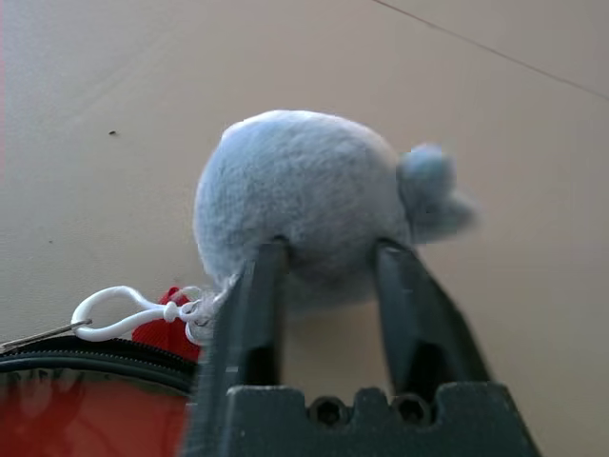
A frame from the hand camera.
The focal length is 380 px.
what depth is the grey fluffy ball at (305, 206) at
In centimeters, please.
Approx. 10.5 cm.
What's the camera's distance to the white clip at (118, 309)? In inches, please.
Approx. 6.1 in.
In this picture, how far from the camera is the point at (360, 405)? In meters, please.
Approx. 0.061 m.
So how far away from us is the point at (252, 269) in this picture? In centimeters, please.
Approx. 9.6 cm.
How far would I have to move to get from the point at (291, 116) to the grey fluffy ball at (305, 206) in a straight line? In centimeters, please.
Approx. 2.8 cm.
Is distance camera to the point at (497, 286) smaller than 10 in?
Yes.
